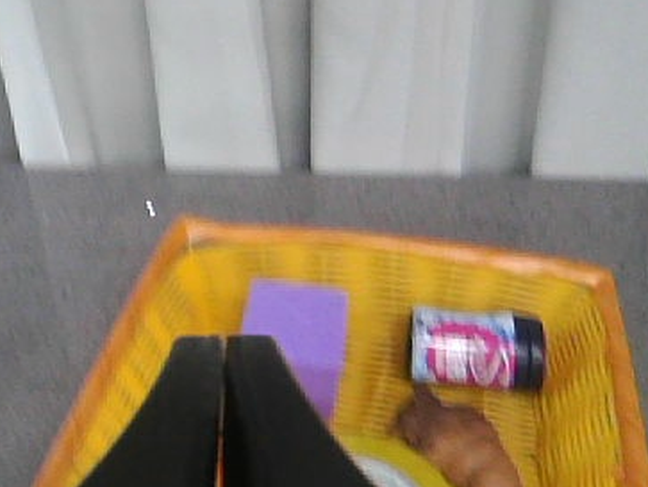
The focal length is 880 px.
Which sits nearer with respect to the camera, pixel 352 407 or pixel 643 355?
pixel 352 407

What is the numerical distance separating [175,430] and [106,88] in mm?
701

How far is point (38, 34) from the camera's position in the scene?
0.68 m

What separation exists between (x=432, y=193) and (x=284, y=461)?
662 millimetres

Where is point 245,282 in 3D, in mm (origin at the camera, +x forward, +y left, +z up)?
(598, 53, -27)

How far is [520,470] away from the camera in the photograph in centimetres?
52.6

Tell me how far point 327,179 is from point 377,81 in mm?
99

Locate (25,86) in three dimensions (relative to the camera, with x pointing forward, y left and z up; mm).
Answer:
(716, 251, 132)

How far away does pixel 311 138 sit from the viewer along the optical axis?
74.4 cm

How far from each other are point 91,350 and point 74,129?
0.787 ft

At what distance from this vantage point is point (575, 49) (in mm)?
675

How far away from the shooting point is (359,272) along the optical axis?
0.59 metres

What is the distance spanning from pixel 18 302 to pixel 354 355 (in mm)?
251

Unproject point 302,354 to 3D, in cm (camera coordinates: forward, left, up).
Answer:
(51.2, 1.3, -6.3)

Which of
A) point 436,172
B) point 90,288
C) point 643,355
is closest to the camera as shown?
point 643,355

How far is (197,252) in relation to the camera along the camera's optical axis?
1.944ft

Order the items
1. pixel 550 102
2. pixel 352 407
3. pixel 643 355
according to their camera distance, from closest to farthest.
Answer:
pixel 352 407
pixel 643 355
pixel 550 102

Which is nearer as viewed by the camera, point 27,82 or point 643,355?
point 643,355

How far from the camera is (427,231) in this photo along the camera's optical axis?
0.70 meters

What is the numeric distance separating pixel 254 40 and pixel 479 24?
0.17m

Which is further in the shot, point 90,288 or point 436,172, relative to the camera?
point 436,172

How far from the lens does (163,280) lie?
0.56 metres

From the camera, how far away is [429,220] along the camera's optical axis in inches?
27.94
